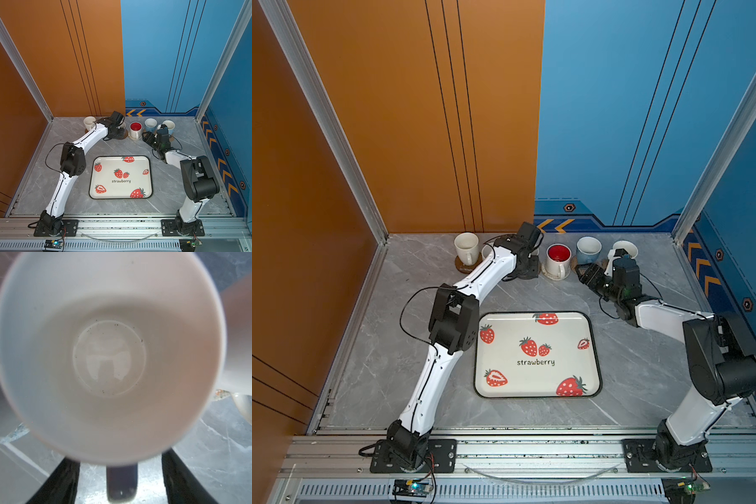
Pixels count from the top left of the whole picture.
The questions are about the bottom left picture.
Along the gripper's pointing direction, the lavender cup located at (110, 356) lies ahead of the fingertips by 2.6in.
